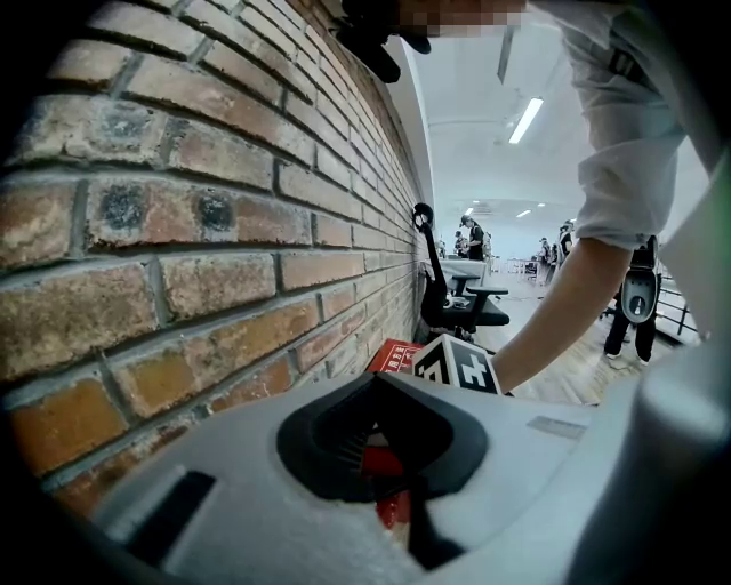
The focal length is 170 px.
| closer to camera (the point at column 470, row 331 vs the point at column 452, row 402) | point at column 452, row 402 |
| shallower of the point at column 428, row 243 and the point at column 493, row 432 | point at column 493, row 432 |
| Distance (the point at column 452, row 402, the point at column 493, row 432) (centimeters) | 2.1 |
| camera depth of the point at column 497, row 317 (centimeters) | 94.4 |
| foreground pick, the point at column 383, row 184 vs the point at column 225, row 360 | point at column 225, row 360 |
| 3D distance between the point at column 428, row 243 and the point at column 497, row 317 (centimeters) | 64.4 |
